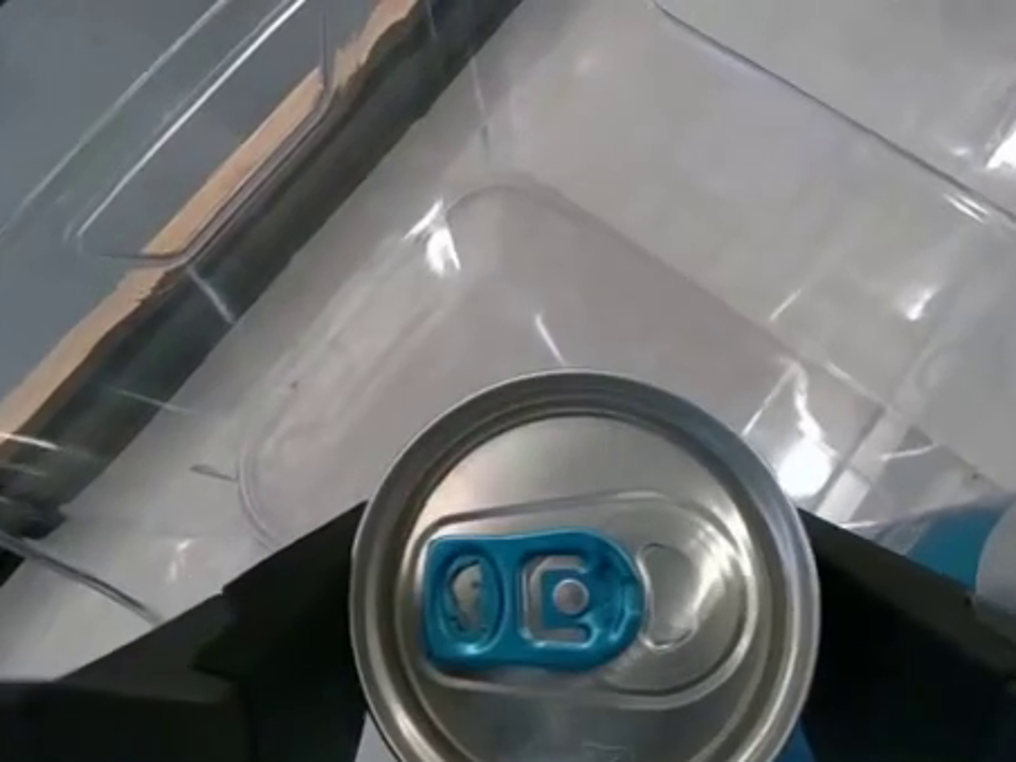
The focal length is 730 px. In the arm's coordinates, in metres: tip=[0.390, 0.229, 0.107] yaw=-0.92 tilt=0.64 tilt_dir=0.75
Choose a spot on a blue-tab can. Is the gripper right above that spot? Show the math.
Blue-tab can: pixel (576, 596)
Going straight down, the gripper lands at: (583, 537)
Gap right in the image ≈ -0.001 m
Gap up in the image ≈ -0.010 m
Image right, in the arm's axes = (cos(yaw), sin(yaw)) = (cos(-0.92), sin(-0.92)) = (0.606, -0.796)
Image up, in the arm's axes = (-sin(yaw), cos(yaw)) = (0.796, 0.606)
Move = gap right × image right + gap up × image up = -0.001 × (0.606, -0.796) + (-0.010) × (0.796, 0.606) = (-0.009, -0.005) m
New position = tip + move = (0.390, 0.229) + (-0.009, -0.005) = (0.381, 0.224) m
Length of the move = √((-0.009)² + (-0.005)²) = 0.010 m
Lined up (within 0.02 m)? 0.010 < 0.02, so yes
